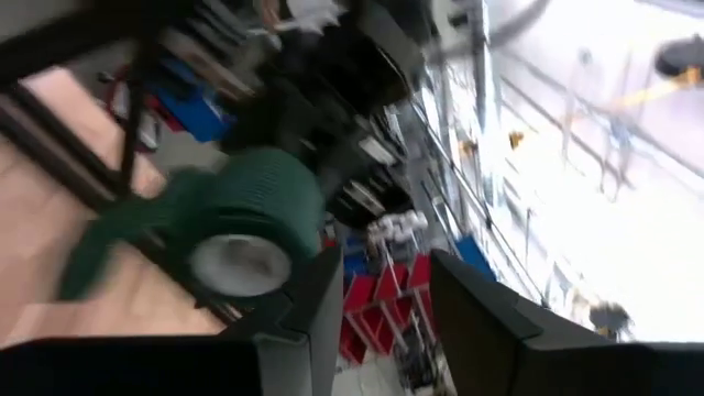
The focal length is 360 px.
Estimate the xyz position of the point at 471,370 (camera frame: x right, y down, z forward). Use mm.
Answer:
(25, 36, 75)

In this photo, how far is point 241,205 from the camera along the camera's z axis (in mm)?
117

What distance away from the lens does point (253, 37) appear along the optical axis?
0.20 meters

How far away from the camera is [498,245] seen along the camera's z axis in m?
4.62

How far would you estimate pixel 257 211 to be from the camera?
0.386ft

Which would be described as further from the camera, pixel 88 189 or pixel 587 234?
pixel 587 234

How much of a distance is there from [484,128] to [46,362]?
187.41 inches

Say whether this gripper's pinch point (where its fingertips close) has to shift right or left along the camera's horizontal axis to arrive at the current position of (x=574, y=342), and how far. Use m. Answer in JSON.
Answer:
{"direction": "right", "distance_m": 0.025}

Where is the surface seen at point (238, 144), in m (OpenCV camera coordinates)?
(-0.065, -0.032, 0.201)

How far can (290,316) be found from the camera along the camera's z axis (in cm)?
6.3

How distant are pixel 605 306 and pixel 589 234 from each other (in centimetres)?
72.8

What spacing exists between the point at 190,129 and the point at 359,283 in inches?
82.35

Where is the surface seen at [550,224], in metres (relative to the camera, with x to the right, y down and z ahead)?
(2.311, 0.286, 4.140)

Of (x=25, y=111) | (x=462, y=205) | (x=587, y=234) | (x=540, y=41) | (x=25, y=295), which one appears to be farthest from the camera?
(x=462, y=205)

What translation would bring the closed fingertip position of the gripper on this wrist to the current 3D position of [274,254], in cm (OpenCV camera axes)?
(-3.8, 0.0, 1.5)

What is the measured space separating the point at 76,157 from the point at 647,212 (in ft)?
11.69

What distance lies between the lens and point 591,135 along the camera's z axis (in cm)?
307.4

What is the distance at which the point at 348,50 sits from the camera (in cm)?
20.2

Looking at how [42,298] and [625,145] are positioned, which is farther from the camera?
[625,145]

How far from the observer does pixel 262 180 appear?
0.13m

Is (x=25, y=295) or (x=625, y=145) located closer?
(x=25, y=295)

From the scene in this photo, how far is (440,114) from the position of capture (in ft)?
16.49

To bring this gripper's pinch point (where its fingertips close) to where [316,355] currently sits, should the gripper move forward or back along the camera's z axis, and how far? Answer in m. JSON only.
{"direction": "back", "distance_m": 0.046}

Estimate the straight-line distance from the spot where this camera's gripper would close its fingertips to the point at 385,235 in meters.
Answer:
3.53

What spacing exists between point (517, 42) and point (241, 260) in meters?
4.11

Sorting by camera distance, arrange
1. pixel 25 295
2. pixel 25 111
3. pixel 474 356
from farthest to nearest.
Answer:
pixel 25 111 > pixel 25 295 > pixel 474 356

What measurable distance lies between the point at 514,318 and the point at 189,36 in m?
0.19
